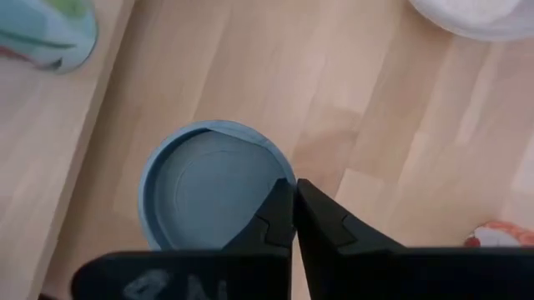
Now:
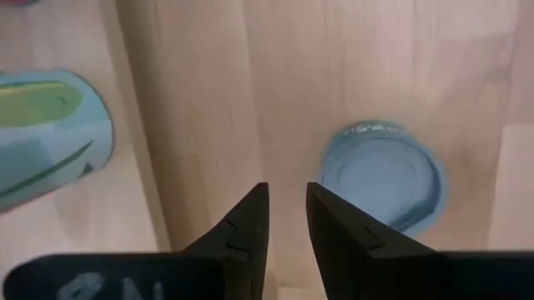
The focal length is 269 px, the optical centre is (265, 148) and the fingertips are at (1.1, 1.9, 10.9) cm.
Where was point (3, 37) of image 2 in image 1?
out of view
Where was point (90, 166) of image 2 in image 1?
[61, 63]
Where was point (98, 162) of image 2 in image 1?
[68, 63]
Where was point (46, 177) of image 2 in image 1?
[30, 45]
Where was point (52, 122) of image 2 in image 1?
[60, 14]
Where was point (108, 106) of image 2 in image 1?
[98, 30]
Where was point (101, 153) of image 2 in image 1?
[74, 59]
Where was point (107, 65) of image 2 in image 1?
[114, 7]
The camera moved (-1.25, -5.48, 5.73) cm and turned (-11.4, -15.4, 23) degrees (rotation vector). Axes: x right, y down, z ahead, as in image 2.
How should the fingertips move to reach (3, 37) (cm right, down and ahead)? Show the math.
In image 1: out of view, so can't triangulate
Estimated depth ~ 15.5 cm
Right of the camera ~ -15.3 cm
Down from the camera ~ -6.5 cm
Offset = (right, down, depth) - fingertips = (-15.3, -6.5, 15.5) - (1.1, 1.9, 10.9) = (-16.4, -8.4, 4.6) cm
Would the fingertips close on that exact spot? no
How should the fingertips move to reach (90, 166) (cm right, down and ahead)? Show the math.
In image 1: (61, 63)
Lens distortion: small
Without the rotation = (61, 63) rotated by (11.4, 15.4, -23) degrees = (126, 87)
Disparity in y = 87 - 166 = -79 px
Pixels from centre = 87 - 148 = -61 px
Depth = (focal length * move down - pixels from centre * move ahead) / disparity = (269 * (-5.48) - (-61) * 5.73) / (-79) = (-1474.12 - (-349.53)) / (-79) = -1124.59 / (-79) = 14.2 cm
Right of the camera ~ -9.4 cm
Down from the camera ~ 0.9 cm
Offset = (right, down, depth) - fingertips = (-9.4, 0.9, 14.2) - (1.1, 1.9, 10.9) = (-10.5, -1.0, 3.3) cm
Would the fingertips close on that exact spot? no
